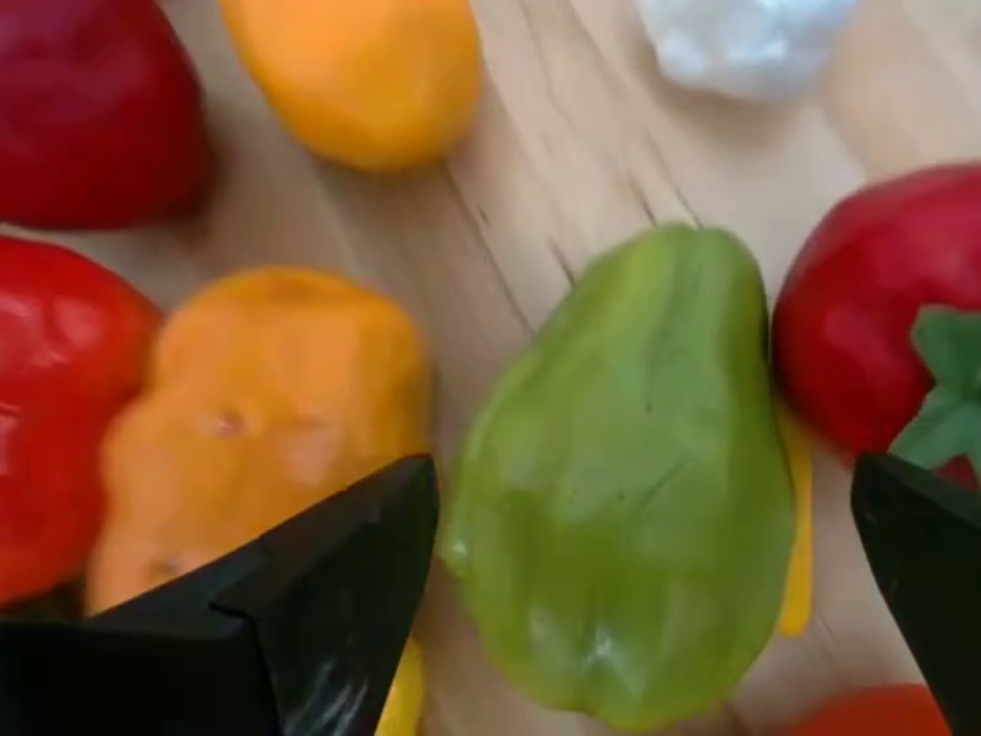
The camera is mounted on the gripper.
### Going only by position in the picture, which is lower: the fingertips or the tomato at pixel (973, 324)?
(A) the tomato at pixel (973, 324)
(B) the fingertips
B

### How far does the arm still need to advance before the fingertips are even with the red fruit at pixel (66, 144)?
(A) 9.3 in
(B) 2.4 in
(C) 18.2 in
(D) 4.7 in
B

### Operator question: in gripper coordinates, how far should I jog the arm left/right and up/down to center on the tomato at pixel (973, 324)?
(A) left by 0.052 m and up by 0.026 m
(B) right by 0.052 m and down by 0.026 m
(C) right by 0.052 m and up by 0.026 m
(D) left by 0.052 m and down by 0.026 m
C

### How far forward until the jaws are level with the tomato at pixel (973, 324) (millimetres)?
6 mm

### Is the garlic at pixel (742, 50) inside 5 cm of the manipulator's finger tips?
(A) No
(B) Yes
A

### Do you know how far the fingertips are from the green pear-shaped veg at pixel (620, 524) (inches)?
0.3 in

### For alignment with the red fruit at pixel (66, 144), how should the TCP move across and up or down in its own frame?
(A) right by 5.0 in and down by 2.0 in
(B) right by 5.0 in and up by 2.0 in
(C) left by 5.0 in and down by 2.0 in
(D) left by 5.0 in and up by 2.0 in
D

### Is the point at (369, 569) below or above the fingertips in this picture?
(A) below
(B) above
A

